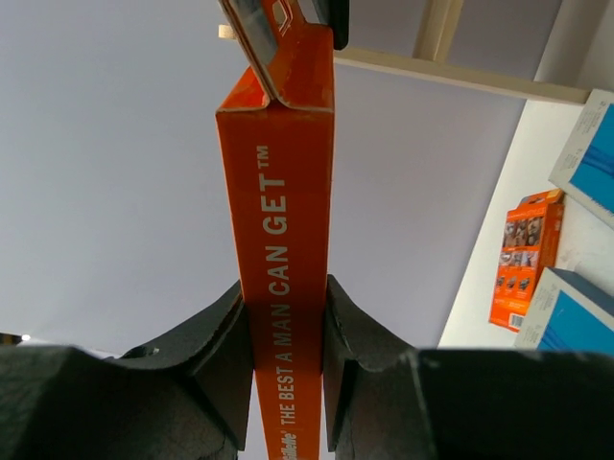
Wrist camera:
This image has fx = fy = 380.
The TCP must translate sideways to align with the orange pack at (278, 192), by 0.1 cm left.
